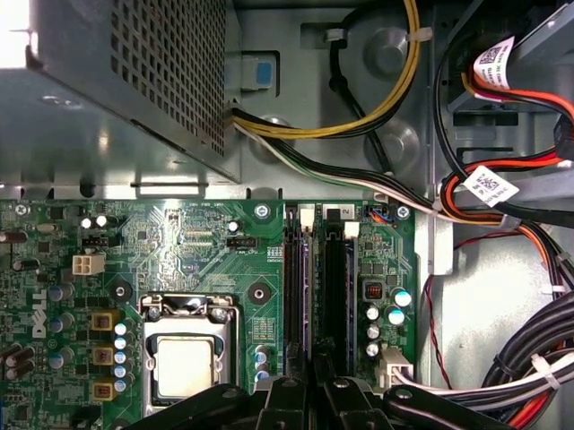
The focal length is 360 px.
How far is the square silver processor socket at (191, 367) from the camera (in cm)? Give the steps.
Real size ≈ 3.0 cm
Edge pixels: (155, 367), (213, 367)
Apparent size = 213 - 155 = 58 px
Depth = focal length × real size / apparent size = 360 × 3.0 / 58 = 18.6 cm
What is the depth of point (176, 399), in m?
0.183
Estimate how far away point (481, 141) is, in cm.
18.5
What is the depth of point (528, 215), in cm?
11.9
